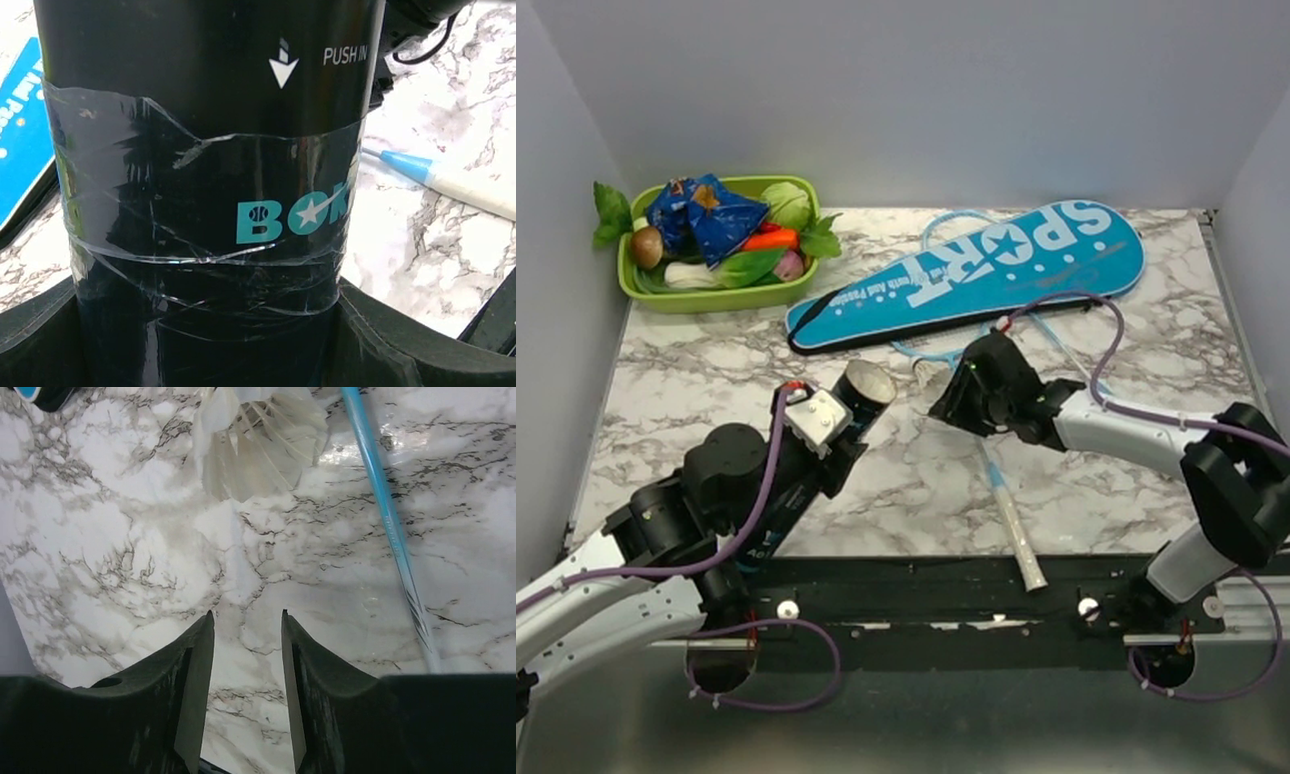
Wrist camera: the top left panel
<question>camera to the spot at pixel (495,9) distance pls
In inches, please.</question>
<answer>Somewhere near 19.5 in.</answer>
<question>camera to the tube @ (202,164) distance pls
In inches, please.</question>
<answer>Somewhere near 2.7 in.</answer>
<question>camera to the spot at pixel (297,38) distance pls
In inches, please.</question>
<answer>Somewhere near 2.5 in.</answer>
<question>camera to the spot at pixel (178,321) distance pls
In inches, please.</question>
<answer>Somewhere near 3.1 in.</answer>
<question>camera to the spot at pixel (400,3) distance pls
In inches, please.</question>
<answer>Somewhere near 9.8 in.</answer>
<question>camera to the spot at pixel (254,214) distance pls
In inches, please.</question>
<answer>Somewhere near 2.9 in.</answer>
